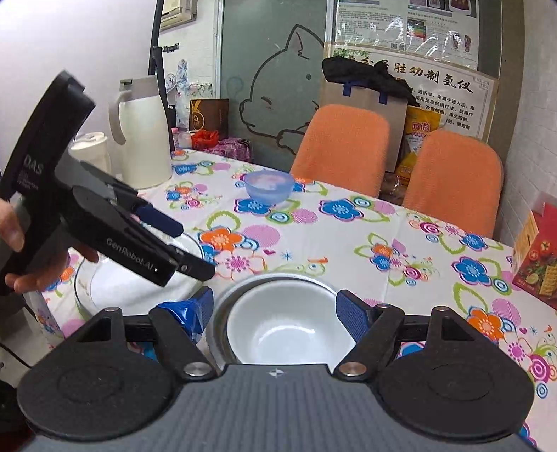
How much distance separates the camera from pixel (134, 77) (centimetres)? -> Roughly 65.6cm
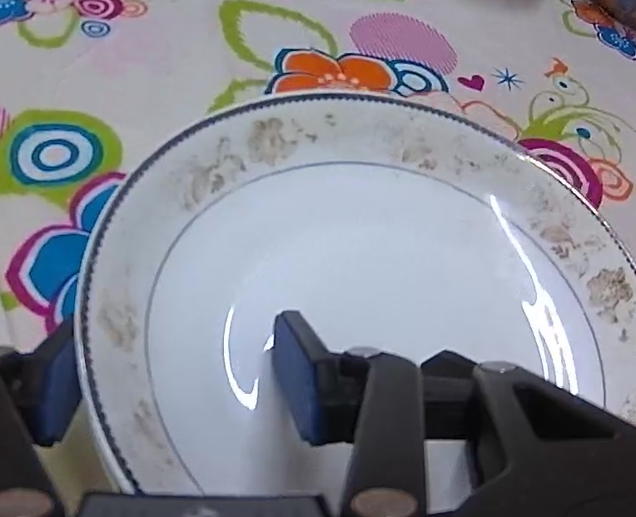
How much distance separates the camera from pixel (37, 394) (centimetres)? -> Roughly 10.0cm
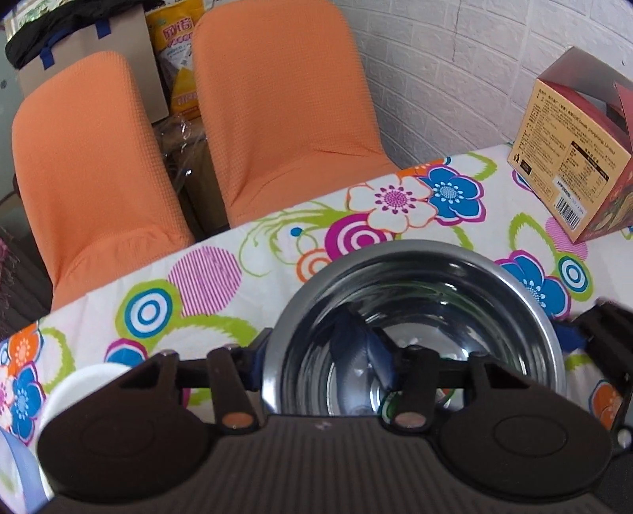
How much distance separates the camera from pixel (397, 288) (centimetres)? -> Roughly 14.4cm
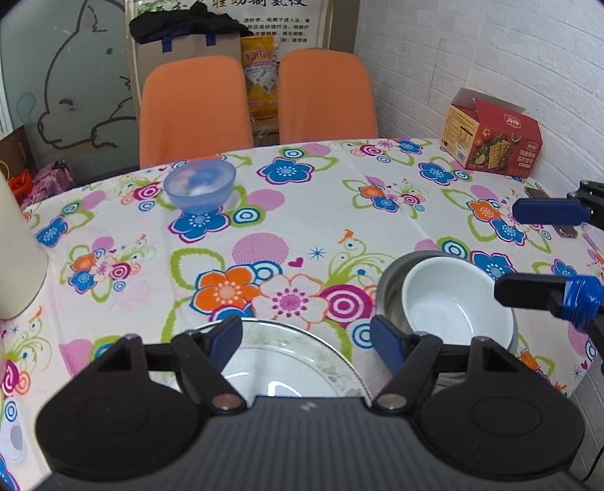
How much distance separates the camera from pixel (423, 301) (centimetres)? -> Roughly 26.4cm
